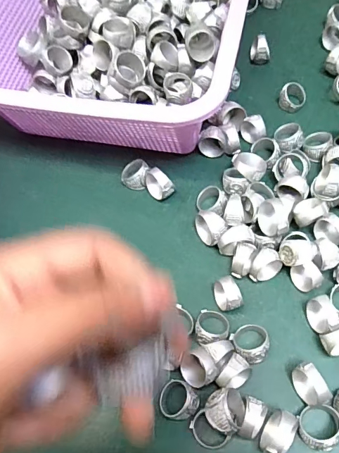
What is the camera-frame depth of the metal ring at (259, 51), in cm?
39.3
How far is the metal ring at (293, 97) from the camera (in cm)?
36.9
